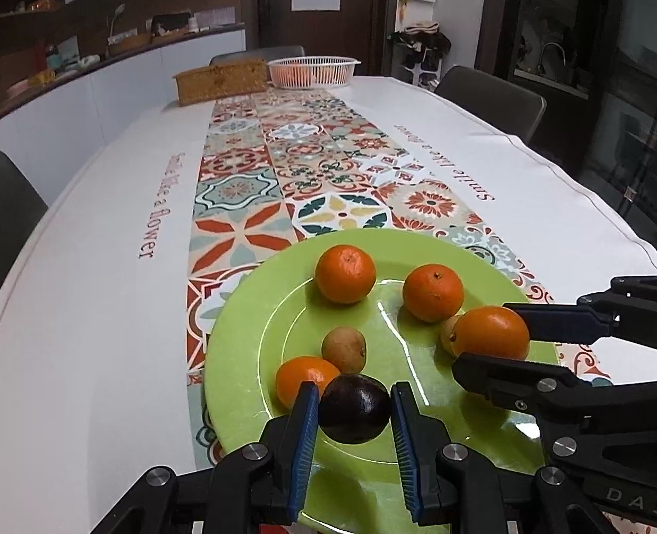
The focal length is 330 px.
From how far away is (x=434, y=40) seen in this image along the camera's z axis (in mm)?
1645

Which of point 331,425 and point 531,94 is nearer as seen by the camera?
point 331,425

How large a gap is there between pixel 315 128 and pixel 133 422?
1.667 ft

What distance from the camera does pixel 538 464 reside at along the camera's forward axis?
12.0 cm

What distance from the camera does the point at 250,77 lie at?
794 millimetres

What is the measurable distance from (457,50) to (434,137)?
1736 mm

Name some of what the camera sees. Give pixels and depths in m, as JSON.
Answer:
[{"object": "dark plum", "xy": [355, 409], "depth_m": 0.107}, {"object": "green plate", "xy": [235, 330], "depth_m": 0.194}]

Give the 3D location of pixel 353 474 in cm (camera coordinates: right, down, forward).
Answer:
(1.1, 10.1, 13.7)

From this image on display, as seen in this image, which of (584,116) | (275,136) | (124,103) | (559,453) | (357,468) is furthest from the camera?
(124,103)

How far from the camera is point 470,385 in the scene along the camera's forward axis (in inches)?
4.86

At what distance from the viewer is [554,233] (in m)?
0.31

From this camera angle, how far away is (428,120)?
1.981 feet

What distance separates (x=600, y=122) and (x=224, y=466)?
1614 millimetres

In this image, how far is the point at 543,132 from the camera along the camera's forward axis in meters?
1.86

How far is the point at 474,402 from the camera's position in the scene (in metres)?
0.17

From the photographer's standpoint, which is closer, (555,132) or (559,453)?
(559,453)

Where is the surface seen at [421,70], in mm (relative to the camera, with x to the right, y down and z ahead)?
(569, -1312, 1805)

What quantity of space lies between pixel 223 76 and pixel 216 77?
18 millimetres
